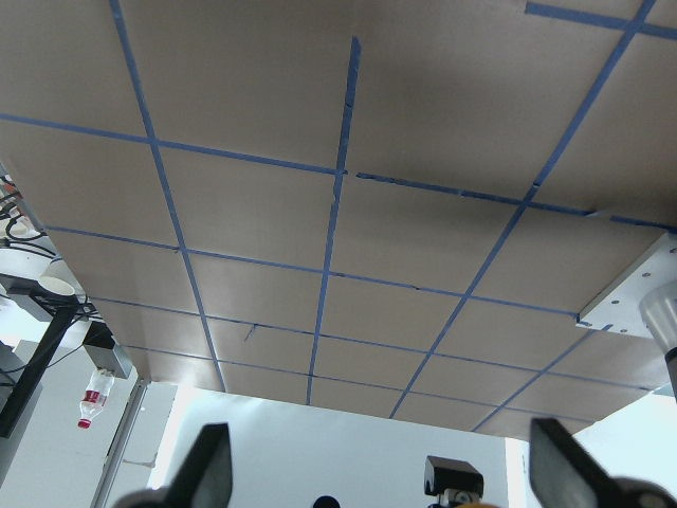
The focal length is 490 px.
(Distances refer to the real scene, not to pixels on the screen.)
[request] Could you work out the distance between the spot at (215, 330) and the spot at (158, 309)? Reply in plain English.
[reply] Approximately 126 mm.
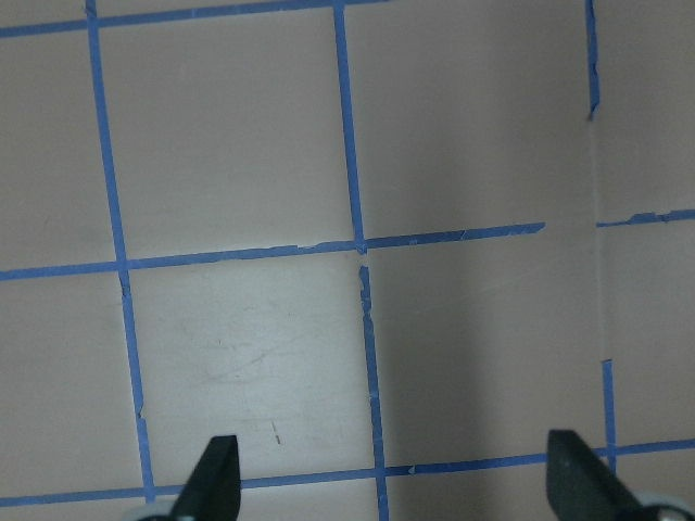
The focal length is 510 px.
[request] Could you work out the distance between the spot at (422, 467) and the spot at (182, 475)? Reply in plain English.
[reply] Approximately 246 mm.
